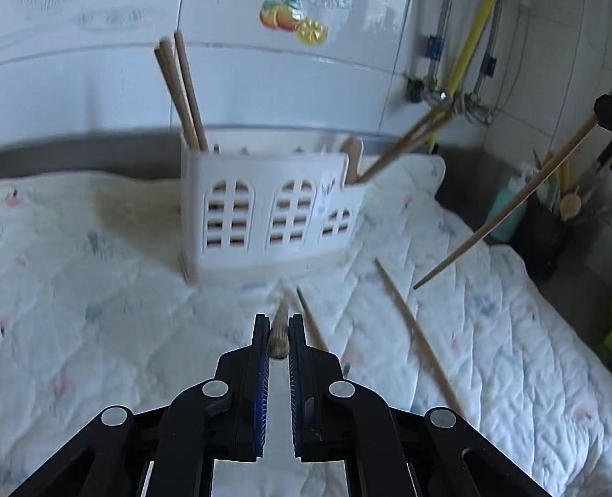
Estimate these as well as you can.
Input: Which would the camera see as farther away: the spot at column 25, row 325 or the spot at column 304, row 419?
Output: the spot at column 25, row 325
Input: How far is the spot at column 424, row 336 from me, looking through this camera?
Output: about 328 millimeters
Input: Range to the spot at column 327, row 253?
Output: about 379 millimeters
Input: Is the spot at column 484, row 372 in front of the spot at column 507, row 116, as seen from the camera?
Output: yes
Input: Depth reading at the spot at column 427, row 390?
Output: about 272 millimeters
